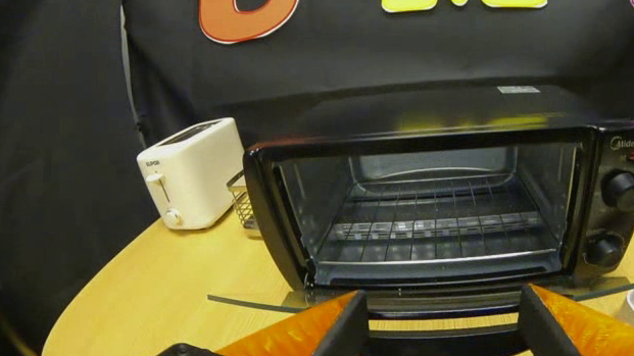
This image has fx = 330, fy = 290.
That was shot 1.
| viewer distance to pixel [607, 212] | 180 mm |
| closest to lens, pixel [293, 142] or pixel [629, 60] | pixel [293, 142] |
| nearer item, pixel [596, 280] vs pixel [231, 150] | pixel [596, 280] |
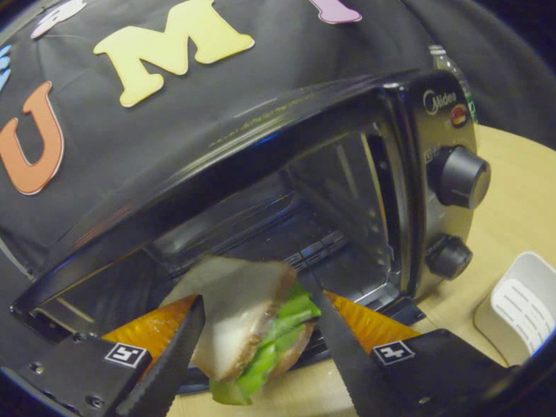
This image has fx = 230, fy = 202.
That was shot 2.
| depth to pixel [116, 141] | 385 mm |
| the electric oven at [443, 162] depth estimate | 76 mm |
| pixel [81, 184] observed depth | 366 mm |
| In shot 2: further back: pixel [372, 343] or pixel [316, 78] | pixel [316, 78] |
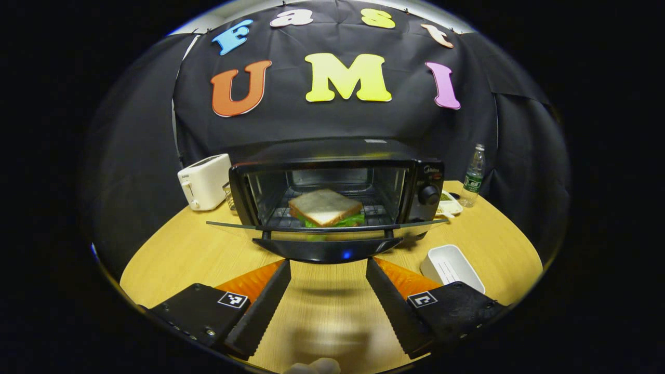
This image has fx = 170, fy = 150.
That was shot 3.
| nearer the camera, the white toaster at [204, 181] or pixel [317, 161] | pixel [317, 161] |
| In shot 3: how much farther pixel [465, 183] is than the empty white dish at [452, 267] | 191 mm |
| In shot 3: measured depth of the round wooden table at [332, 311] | 177 mm |
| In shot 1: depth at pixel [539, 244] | 264 mm |
